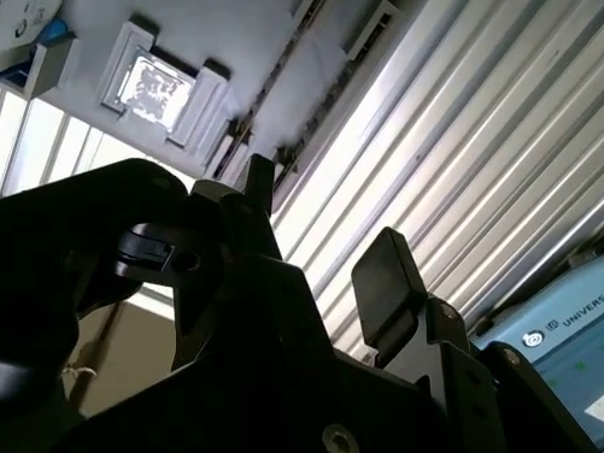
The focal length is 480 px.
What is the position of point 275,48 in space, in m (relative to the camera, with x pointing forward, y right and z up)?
(0.281, -0.016, 0.105)

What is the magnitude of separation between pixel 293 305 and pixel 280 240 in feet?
0.903

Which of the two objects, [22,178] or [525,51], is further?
[22,178]

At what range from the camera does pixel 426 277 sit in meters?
0.381

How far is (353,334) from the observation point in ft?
1.345

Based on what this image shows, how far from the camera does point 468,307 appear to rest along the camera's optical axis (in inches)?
15.72

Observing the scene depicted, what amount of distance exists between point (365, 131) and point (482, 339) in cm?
19.2

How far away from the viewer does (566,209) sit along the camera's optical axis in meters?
0.353

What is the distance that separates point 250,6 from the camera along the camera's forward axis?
0.885 feet

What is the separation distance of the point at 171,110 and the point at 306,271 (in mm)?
160

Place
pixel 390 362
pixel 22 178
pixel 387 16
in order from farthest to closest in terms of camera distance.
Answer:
1. pixel 22 178
2. pixel 387 16
3. pixel 390 362

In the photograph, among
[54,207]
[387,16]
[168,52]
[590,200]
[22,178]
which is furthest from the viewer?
[590,200]

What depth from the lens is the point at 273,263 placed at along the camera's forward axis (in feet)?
0.309

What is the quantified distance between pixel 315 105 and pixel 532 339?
246 mm

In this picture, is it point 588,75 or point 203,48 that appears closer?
point 203,48

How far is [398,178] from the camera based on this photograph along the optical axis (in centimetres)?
33.6

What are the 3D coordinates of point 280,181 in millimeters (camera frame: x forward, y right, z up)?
(312, -14, 29)

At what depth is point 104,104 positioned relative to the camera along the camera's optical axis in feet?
0.940

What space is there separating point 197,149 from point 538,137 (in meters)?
0.229

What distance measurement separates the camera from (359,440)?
0.064 meters

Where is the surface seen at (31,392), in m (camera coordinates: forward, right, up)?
(0.062, -0.036, -0.022)

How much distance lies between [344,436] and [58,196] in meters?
0.067

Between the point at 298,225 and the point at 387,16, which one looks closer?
the point at 387,16
